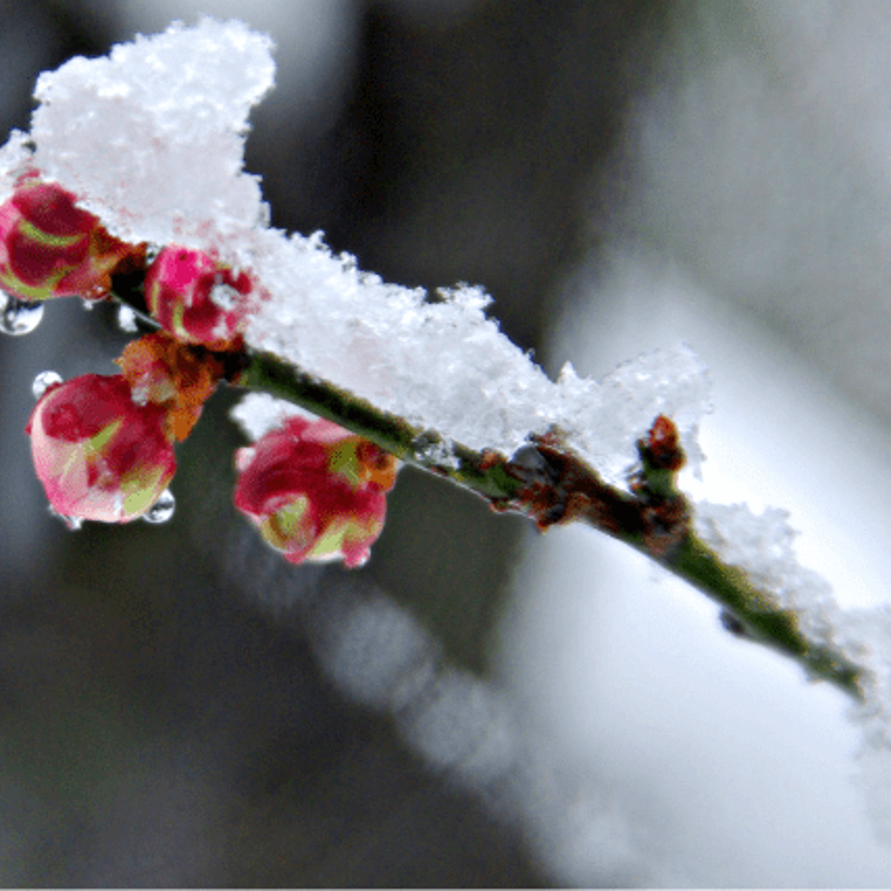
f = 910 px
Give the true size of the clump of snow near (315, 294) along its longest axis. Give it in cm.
around 3.1 centimetres
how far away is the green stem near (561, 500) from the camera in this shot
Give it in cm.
around 3.9 centimetres
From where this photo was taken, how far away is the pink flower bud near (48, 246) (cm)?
around 3.7 centimetres
